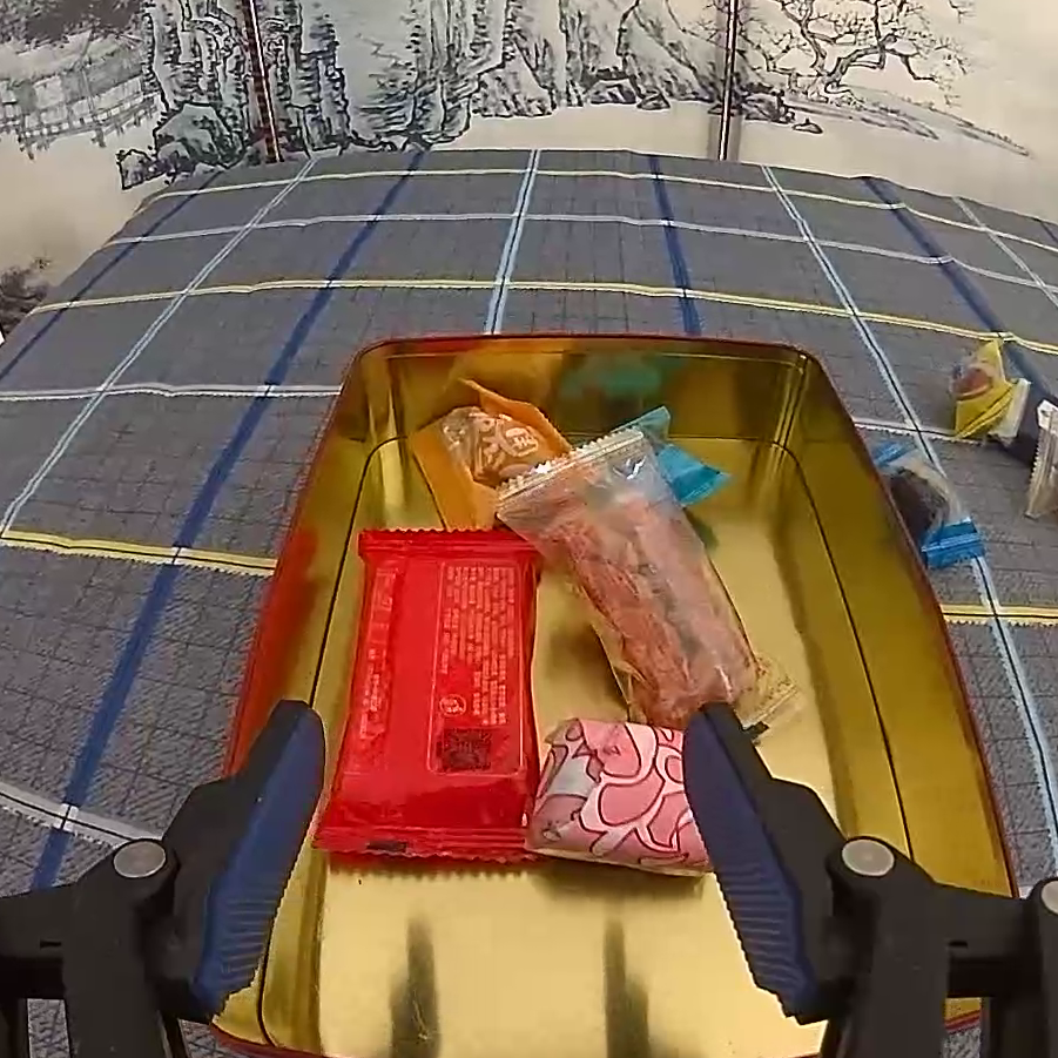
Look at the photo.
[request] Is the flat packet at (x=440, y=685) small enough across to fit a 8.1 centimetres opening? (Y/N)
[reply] Y
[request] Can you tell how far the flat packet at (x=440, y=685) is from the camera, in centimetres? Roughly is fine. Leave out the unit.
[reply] 20
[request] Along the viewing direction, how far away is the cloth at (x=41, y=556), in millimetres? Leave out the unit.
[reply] 260
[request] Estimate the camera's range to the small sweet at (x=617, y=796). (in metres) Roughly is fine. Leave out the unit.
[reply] 0.16
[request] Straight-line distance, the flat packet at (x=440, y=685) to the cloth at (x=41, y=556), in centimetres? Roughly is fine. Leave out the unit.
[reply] 19
